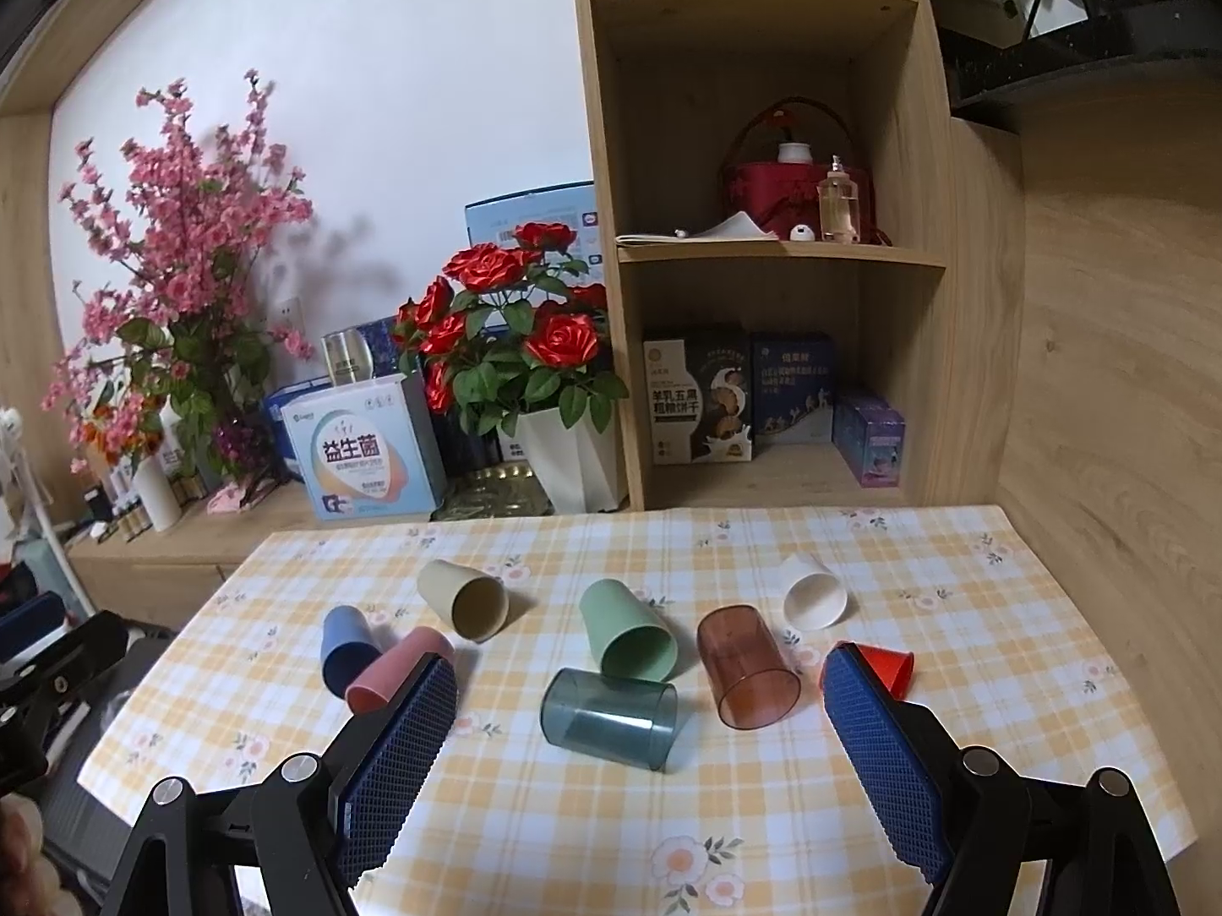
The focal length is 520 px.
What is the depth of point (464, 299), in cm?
54.5
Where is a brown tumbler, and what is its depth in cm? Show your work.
Location: (754, 685)
Edge pixels: (709, 679), (781, 654)
Size in the image = √((781 − 709)² + (679 − 654)²) = 76 px
Actual size ≈ 5.9 cm
Depth = focal length × actual size / size in the image = 520 × 5.9 / 76 = 40.4 cm
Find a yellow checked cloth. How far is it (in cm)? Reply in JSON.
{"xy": [744, 872], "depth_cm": 29.3}
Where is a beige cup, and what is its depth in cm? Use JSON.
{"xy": [467, 597], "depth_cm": 52.7}
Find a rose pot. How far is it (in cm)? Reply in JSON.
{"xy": [575, 464], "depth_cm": 70.6}
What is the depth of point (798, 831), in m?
0.314
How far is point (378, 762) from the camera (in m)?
0.078
